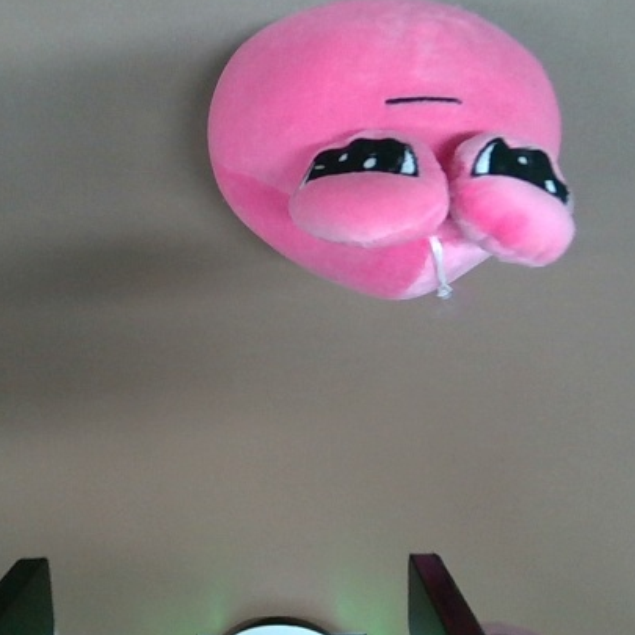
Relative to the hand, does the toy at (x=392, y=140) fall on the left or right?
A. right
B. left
A
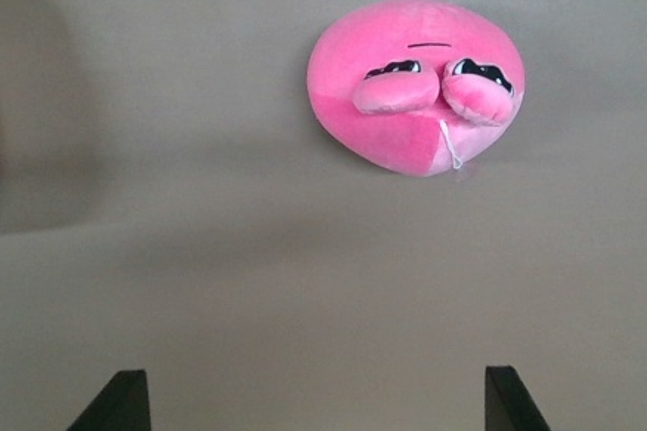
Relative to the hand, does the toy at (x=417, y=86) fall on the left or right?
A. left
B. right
B
